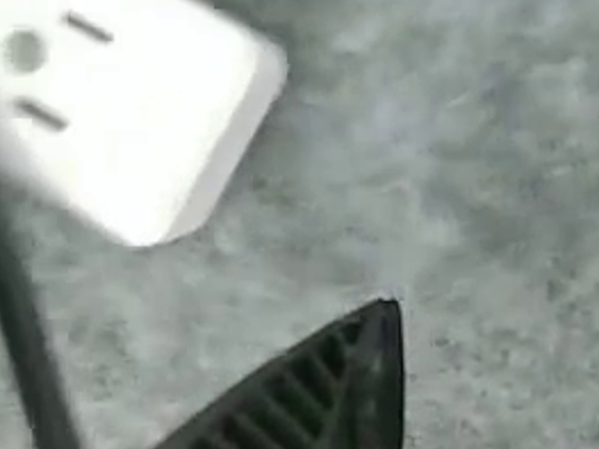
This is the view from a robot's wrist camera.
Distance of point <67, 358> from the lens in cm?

16.1 centimeters

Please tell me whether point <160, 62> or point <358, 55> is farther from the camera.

Point <358, 55>

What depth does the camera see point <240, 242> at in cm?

15.5 centimeters

